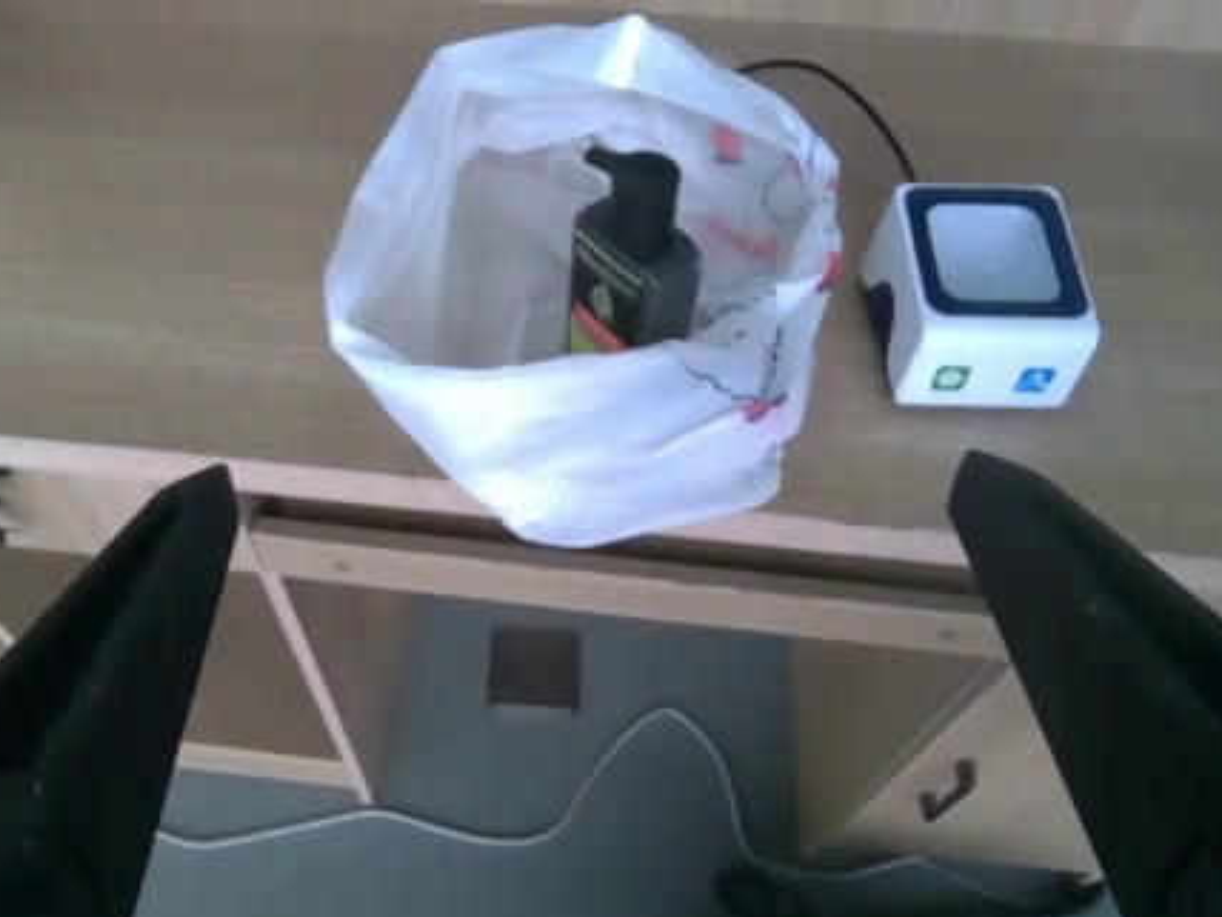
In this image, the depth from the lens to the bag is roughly 422 mm.
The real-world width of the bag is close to 261 mm.
